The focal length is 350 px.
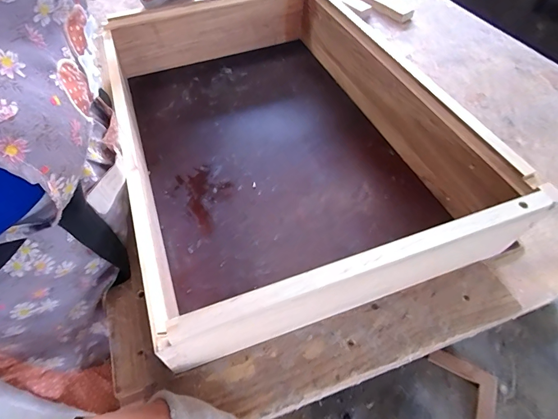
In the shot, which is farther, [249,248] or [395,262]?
[249,248]

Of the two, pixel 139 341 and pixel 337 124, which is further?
pixel 337 124

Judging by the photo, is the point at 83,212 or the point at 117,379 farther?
the point at 117,379

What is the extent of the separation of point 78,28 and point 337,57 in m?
0.474

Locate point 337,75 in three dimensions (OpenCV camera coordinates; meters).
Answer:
(0.106, -0.249, 0.635)

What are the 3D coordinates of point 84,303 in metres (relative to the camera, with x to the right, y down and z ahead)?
(-0.209, 0.100, 0.359)

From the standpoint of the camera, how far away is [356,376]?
378mm

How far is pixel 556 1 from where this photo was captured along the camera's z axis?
0.883 meters

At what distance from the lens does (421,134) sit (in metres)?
0.493

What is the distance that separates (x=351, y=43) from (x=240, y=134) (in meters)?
0.235

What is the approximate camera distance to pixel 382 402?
1.098m

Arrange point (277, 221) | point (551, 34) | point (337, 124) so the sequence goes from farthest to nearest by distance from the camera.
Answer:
point (551, 34), point (337, 124), point (277, 221)

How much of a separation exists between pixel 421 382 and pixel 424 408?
6.2 cm

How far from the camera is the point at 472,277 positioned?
17.76 inches

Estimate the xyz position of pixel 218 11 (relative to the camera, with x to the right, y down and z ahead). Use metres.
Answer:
(-0.114, -0.371, 0.608)

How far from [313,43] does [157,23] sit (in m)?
0.300

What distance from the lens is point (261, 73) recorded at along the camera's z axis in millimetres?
655

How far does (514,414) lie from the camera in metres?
1.095

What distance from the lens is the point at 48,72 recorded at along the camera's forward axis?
0.193 meters

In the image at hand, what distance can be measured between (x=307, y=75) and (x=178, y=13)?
0.267 m

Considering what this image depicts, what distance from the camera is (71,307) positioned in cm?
33.7

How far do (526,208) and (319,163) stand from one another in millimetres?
255

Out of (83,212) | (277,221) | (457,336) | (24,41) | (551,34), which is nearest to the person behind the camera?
(24,41)
